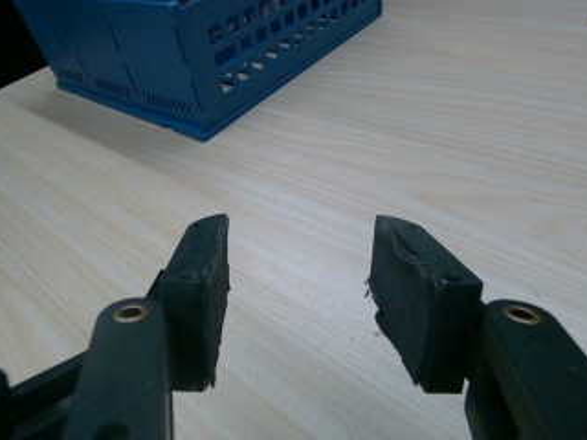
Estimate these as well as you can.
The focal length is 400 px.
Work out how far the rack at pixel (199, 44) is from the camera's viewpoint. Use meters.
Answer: 0.261 m.
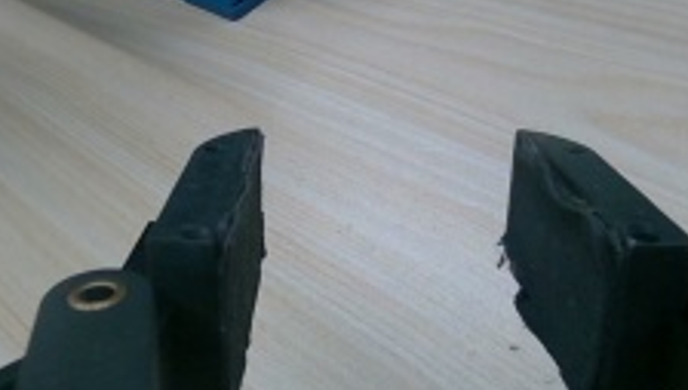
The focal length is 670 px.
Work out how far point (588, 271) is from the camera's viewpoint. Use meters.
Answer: 0.077 m.
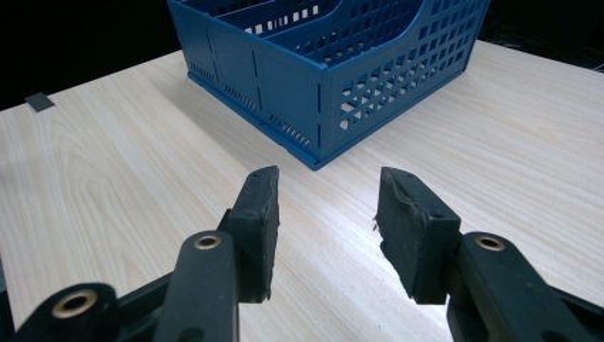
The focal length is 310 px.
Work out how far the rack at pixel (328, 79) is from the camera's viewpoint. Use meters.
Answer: 0.224 m.
